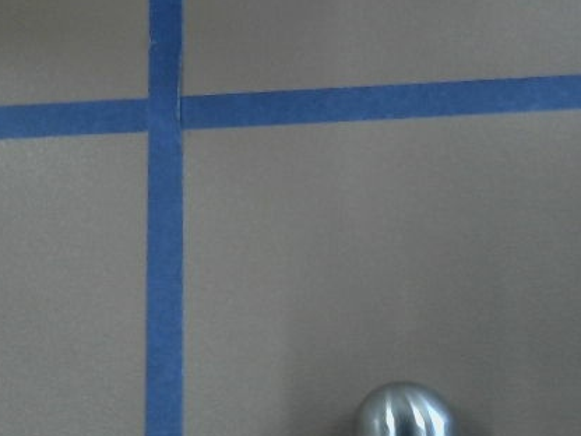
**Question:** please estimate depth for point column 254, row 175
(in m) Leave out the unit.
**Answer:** 0.177

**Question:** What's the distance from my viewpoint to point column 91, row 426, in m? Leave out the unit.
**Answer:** 0.171

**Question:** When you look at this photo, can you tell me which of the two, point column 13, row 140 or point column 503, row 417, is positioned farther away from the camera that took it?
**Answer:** point column 13, row 140

